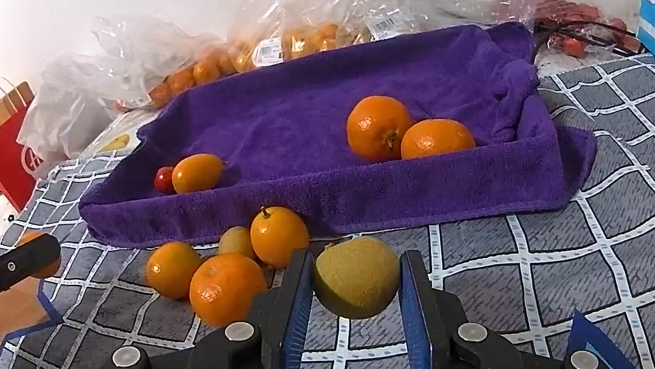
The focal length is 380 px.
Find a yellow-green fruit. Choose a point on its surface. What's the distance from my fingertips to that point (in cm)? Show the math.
Where the fingertips would meet: at (358, 269), depth ~ 12.9 cm
Yellow-green fruit: at (357, 284), depth ~ 10.6 cm
Forward = object depth - fingertip depth = 10.6 - 12.9 = -2.3 cm
Right of the fingertips ~ -0.1 cm
Down from the fingertips ~ -0.2 cm
Distance = sqrt(forward**2 + right**2 + down**2) = sqrt((-2.3)**2 + (-0.1)**2 + (-0.2)**2) = 2.3 cm
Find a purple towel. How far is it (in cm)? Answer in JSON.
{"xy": [287, 116], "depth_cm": 34.0}
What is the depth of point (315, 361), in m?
0.145
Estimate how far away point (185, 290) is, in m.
0.184
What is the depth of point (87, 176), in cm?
37.5
